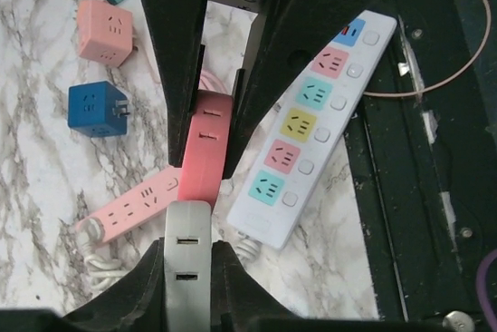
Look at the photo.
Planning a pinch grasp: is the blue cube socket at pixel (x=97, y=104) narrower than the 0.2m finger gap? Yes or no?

Yes.

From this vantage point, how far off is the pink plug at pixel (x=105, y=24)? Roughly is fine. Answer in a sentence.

The camera is 0.47m from the pink plug at pixel (x=105, y=24).

